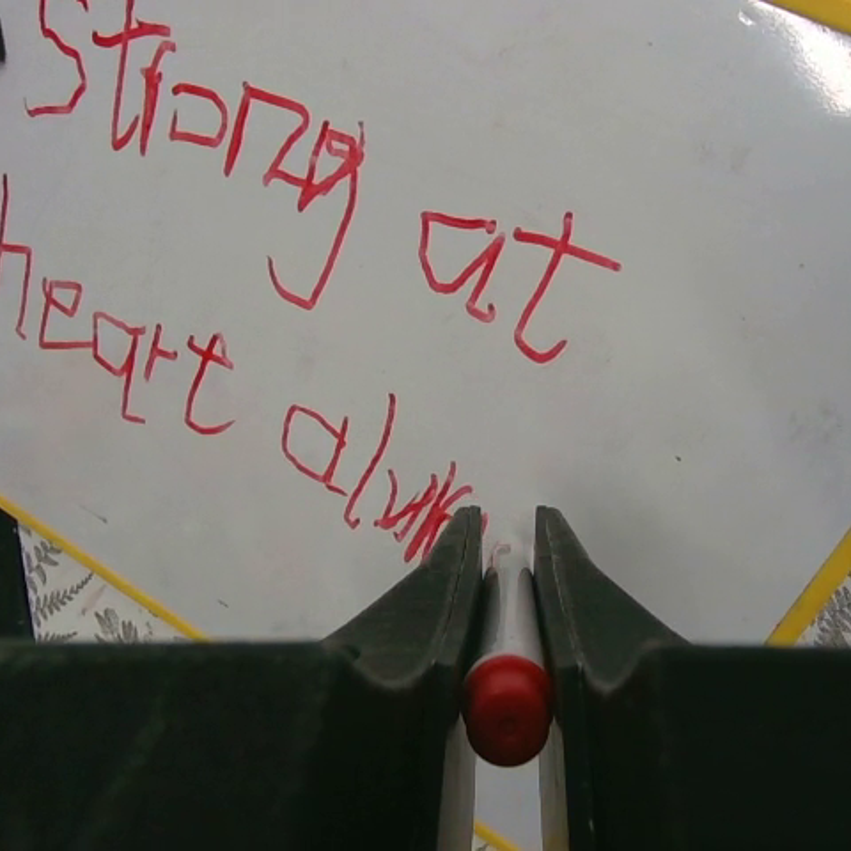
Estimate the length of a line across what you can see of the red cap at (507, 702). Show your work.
True span ≈ 1.2 cm
Opposite edges: (507, 655), (507, 766)
Apparent span = 766 - 655 = 111 px
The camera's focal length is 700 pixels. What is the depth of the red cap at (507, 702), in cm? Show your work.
Distance from the camera = focal length * true span / apparent span = 700 * 1.2 / 111 = 7.6 cm
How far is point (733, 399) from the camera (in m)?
0.176
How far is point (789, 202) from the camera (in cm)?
15.8
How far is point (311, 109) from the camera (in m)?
0.193
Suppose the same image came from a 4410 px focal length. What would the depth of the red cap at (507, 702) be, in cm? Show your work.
Distance from the camera = focal length * true span / apparent span = 4410 * 1.2 / 111 = 47.7 cm
